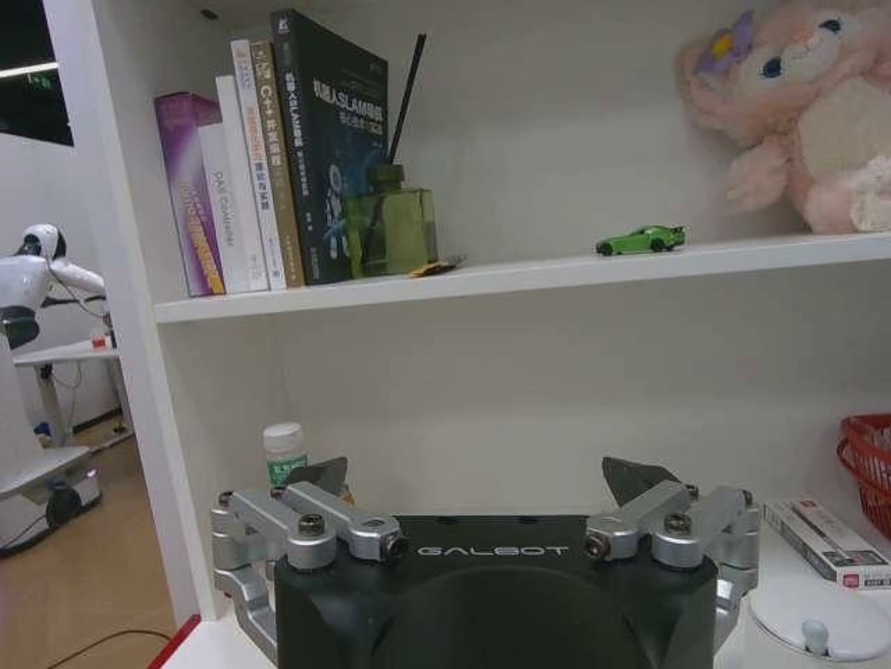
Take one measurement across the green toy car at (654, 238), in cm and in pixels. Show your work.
Real span: about 8.3 cm
Edges: (596, 244), (687, 236)
Span in pixels = sqrt((687 - 596)^2 + (244 - 236)^2) = 91 px
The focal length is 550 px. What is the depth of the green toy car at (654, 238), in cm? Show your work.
Distance = focal length * real span / span in pixels = 550 * 8.3 / 91 = 50.2 cm
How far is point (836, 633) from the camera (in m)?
0.357
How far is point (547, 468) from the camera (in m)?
0.743
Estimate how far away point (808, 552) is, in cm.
57.3
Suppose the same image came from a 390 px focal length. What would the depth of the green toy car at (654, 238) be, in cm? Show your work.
Distance = focal length * real span / span in pixels = 390 * 8.3 / 91 = 35.6 cm
